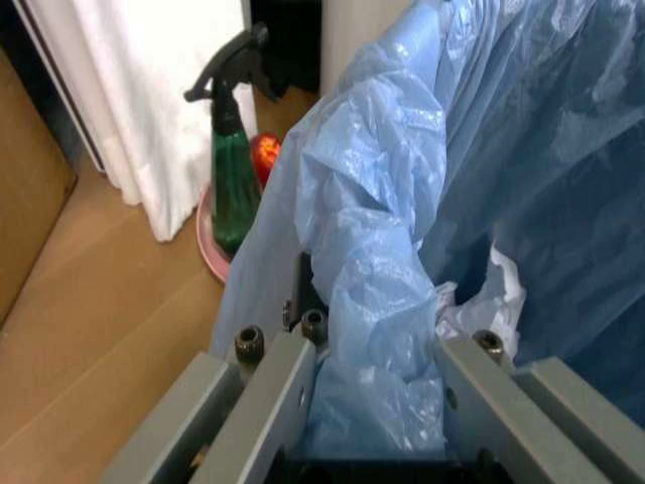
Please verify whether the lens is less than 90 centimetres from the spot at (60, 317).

Yep

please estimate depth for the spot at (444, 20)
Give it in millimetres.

Approximately 137 millimetres

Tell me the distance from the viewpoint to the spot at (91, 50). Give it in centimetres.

Approximately 30.6 centimetres

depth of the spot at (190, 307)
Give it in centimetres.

Approximately 42.9 centimetres

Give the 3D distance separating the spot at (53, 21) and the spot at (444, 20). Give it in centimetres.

Approximately 39.5 centimetres

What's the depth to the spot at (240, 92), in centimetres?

Approximately 45.7 centimetres

